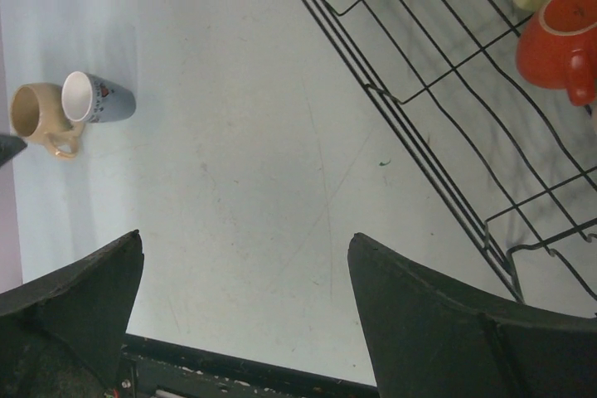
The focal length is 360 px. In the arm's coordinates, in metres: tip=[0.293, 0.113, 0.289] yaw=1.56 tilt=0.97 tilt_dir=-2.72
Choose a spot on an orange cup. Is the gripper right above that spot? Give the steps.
Orange cup: pixel (556, 50)
Going straight down, the gripper lands at: (377, 204)
Offset right in the picture ≈ 0.134 m
Offset up in the picture ≈ 0.119 m
Picture right, in the arm's axes = (cos(yaw), sin(yaw)) = (cos(1.56), sin(1.56)) = (0.011, 1.000)
Picture up, in the arm's axes = (-sin(yaw), cos(yaw)) = (-1.000, 0.011)
Move = offset right × picture right + offset up × picture up = 0.134 × (0.011, 1.000) + 0.119 × (-1.000, 0.011) = (-0.118, 0.135) m
New position = tip + move = (0.293, 0.113) + (-0.118, 0.135) = (0.175, 0.248) m
Length of the move = √((-0.118)² + 0.135²) = 0.179 m
Lined up (within 0.02 m)? 0.179 ≥ 0.02, so no
